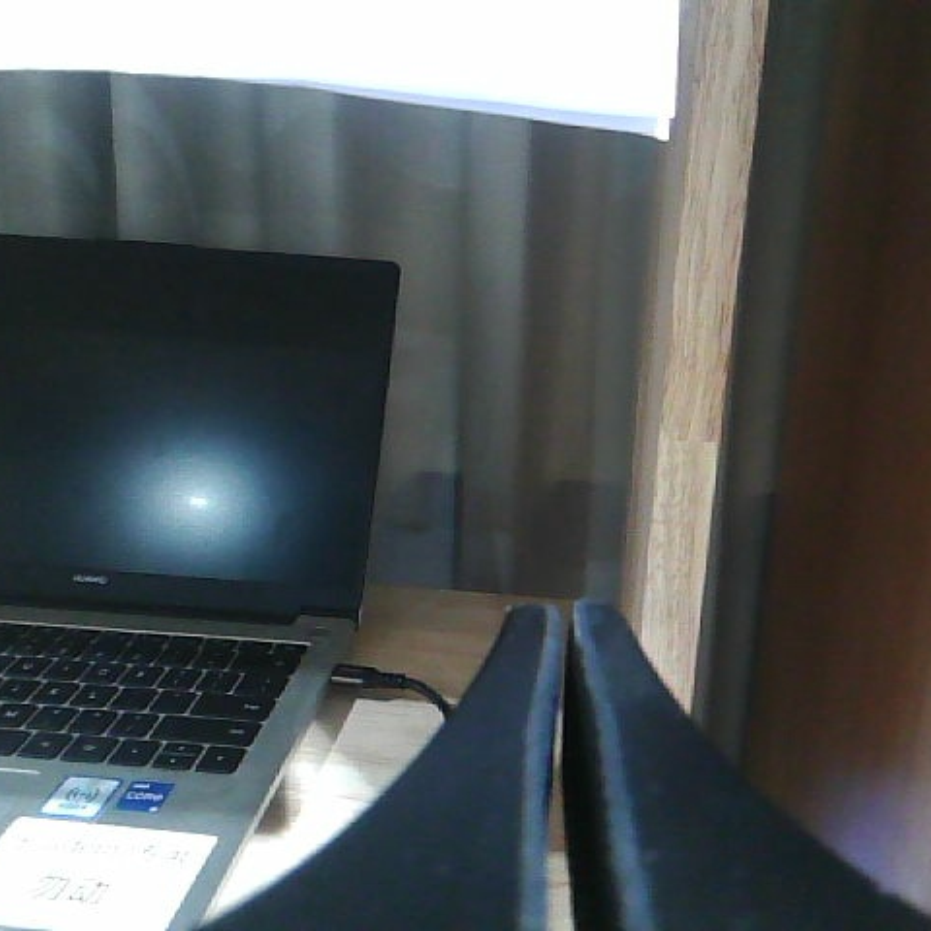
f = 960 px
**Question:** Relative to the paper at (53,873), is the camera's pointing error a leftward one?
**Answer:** no

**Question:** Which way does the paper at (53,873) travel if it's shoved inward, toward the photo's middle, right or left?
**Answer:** right

